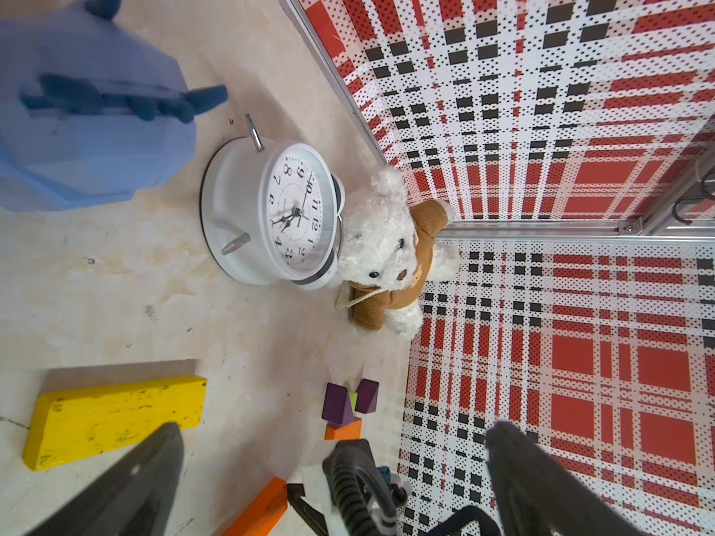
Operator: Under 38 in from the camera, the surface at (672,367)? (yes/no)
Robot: Yes.
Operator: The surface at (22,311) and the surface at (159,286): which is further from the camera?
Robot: The surface at (159,286).
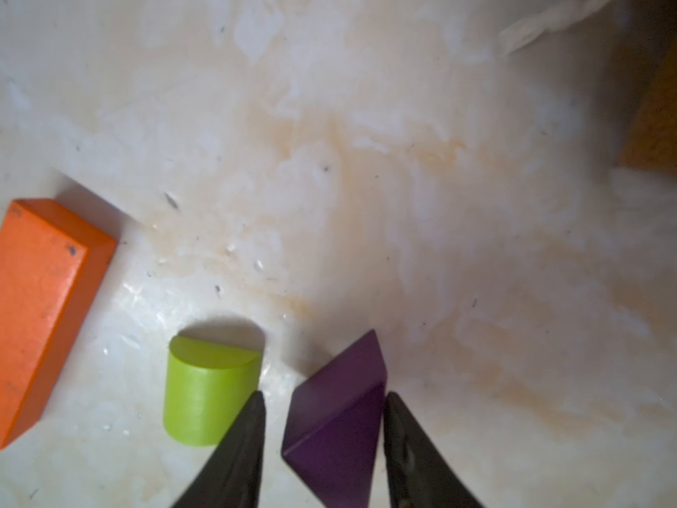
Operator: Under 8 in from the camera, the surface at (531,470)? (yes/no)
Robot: Yes.
